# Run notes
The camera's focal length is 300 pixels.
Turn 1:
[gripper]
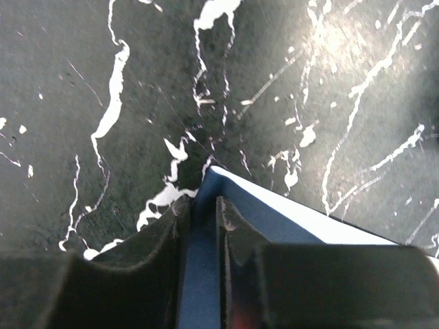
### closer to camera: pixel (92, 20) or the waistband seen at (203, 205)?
pixel (92, 20)

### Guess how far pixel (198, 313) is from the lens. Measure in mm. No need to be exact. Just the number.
185

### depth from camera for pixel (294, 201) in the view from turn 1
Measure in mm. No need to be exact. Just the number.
148

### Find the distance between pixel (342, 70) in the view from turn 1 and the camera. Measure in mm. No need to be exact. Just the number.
124

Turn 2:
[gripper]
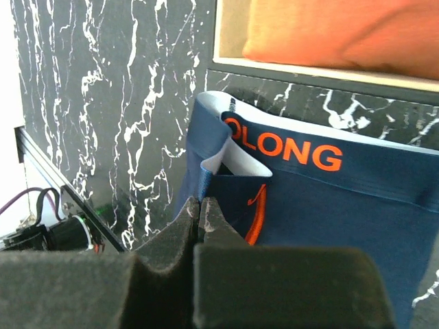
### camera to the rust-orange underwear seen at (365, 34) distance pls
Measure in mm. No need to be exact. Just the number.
120

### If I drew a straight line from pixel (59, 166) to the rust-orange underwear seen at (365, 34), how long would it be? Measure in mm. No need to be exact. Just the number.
555

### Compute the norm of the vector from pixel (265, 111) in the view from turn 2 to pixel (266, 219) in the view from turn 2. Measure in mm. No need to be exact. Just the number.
84

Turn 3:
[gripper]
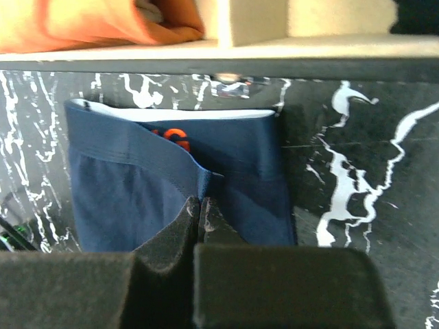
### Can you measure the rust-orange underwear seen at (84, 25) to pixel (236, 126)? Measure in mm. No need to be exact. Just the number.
77

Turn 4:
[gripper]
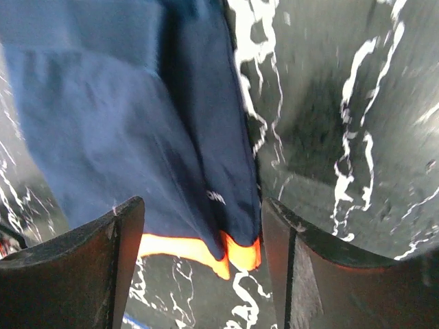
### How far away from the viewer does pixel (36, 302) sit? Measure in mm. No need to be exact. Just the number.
59

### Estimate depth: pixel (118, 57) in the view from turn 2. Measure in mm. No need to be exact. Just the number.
333

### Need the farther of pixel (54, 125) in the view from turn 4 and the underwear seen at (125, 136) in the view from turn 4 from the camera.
pixel (54, 125) in the view from turn 4

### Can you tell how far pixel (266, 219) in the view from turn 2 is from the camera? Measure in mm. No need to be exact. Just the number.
234

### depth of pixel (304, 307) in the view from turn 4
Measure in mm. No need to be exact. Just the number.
81

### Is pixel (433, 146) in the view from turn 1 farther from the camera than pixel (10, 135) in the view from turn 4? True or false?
False

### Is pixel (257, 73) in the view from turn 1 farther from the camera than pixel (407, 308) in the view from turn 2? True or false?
False

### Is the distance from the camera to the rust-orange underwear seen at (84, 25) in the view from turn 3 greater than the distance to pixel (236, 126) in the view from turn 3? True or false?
False

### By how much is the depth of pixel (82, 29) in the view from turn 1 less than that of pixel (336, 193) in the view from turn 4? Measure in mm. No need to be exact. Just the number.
32

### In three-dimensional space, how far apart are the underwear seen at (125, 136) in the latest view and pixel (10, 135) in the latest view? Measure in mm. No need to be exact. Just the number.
188

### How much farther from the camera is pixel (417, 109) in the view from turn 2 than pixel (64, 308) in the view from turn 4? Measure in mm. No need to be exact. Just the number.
94

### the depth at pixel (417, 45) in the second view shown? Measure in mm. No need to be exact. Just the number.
111

